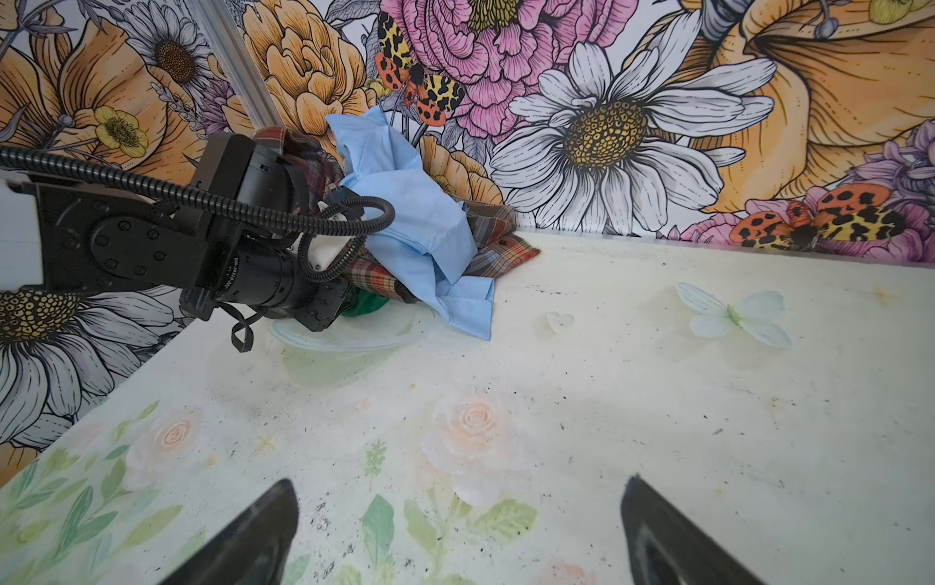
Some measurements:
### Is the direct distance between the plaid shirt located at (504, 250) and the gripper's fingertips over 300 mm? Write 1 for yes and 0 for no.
1

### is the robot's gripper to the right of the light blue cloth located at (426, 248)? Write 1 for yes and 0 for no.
1

